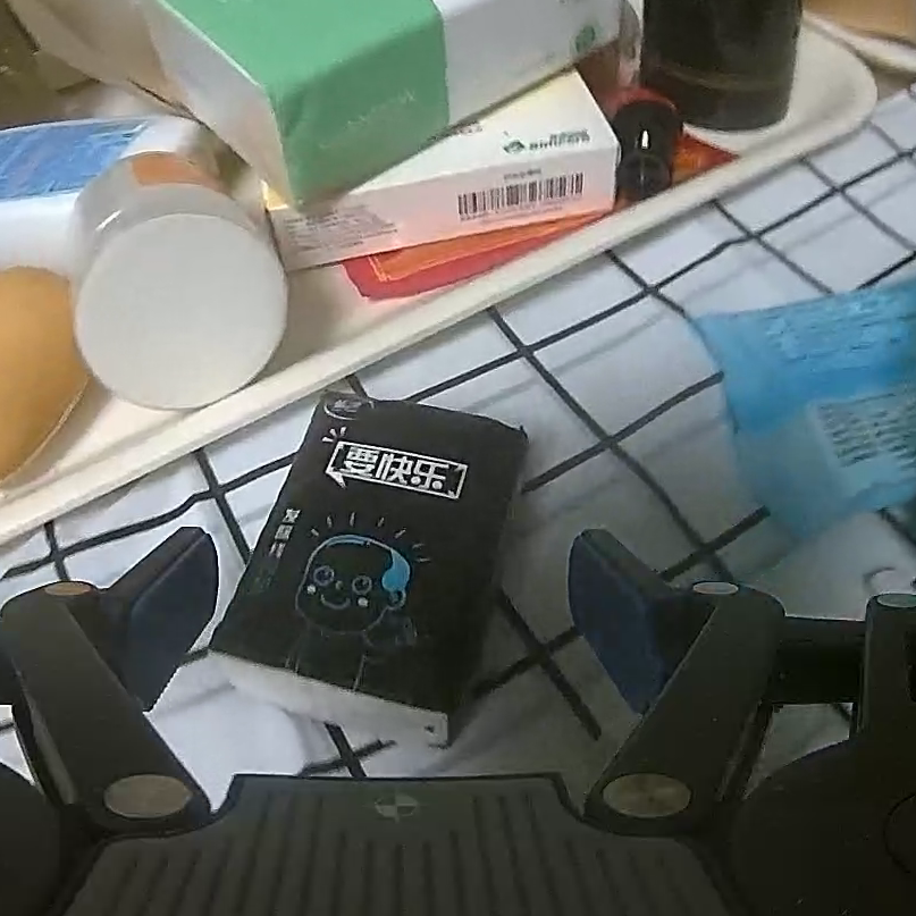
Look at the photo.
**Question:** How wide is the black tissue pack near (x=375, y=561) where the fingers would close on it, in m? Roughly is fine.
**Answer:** Best guess: 0.05 m.

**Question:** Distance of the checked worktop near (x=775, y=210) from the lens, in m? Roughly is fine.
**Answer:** The checked worktop near (x=775, y=210) sits about 0.27 m away.

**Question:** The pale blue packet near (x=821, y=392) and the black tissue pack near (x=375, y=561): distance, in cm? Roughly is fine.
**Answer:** I'd say 12 cm.

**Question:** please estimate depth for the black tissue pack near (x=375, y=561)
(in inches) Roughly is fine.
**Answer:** It's 6 in away.

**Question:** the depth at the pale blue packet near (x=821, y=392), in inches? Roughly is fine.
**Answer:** It's roughly 8 in from the lens.

